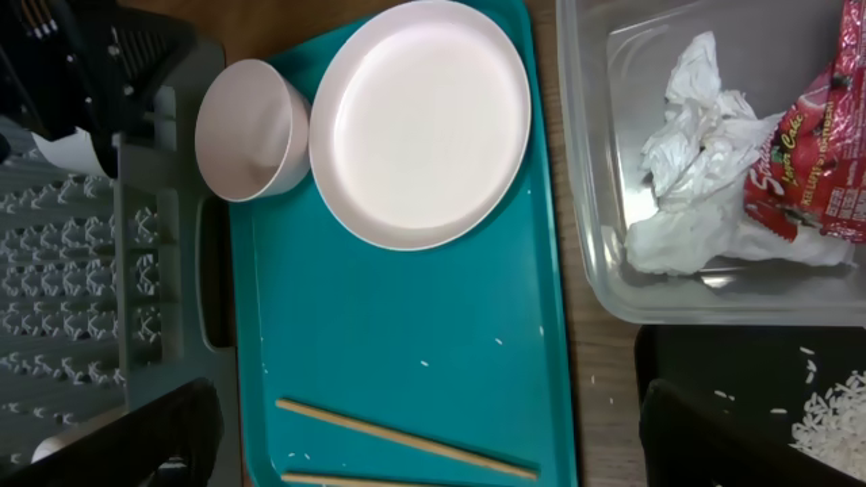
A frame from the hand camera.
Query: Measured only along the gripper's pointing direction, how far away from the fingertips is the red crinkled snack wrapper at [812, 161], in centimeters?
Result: 13.4 cm
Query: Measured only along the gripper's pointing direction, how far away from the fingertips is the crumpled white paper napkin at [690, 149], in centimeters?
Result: 14.3 cm
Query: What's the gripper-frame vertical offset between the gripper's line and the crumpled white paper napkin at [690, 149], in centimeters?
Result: up by 2.3 cm
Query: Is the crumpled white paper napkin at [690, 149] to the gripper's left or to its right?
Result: right
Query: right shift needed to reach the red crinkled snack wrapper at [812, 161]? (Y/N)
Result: Y
